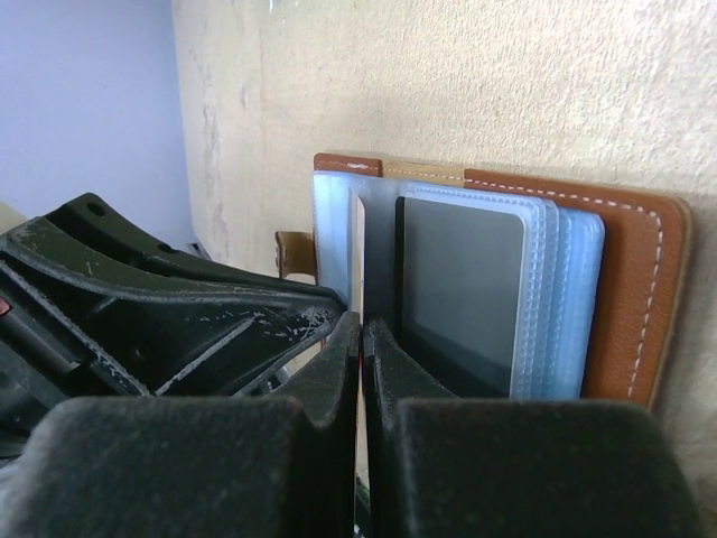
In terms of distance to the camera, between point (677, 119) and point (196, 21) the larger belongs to point (196, 21).
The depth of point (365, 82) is 16.2 cm.
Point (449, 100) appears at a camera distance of 12.3 cm.
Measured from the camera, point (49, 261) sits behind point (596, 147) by 6.1 cm.
